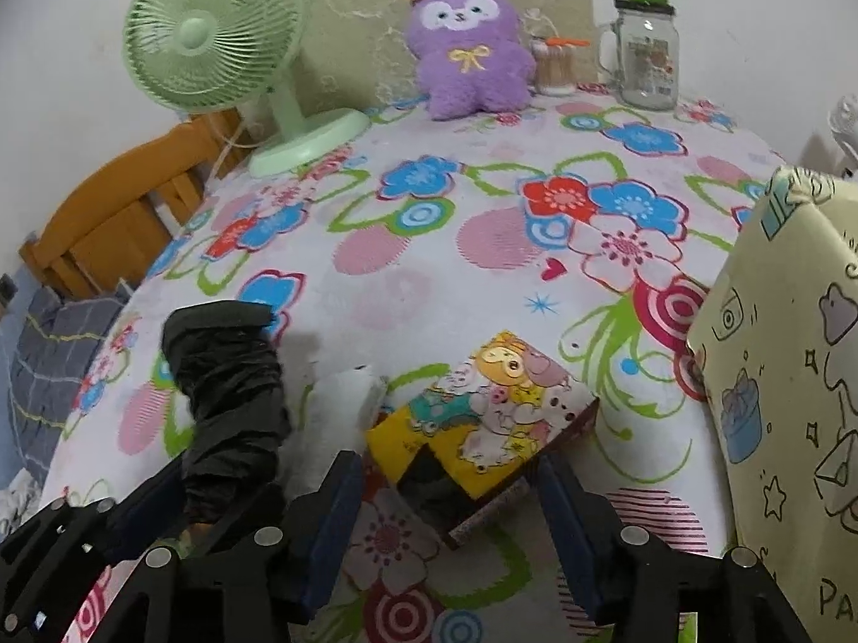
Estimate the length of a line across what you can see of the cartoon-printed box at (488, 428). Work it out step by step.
Physical size ~ 6.7 cm
Opposite edges: (402, 497), (564, 369)
Size in the image = sqrt((564 - 402)**2 + (497 - 369)**2) = 206 px
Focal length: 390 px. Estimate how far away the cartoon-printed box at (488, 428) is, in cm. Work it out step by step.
Depth = focal length * physical size / size in the image = 390 * 6.7 / 206 = 12.7 cm
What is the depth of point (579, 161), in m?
0.274
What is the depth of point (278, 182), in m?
0.374
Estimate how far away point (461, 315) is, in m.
0.195
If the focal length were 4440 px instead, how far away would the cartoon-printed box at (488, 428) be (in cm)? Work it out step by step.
Depth = focal length * physical size / size in the image = 4440 * 6.7 / 206 = 144.4 cm
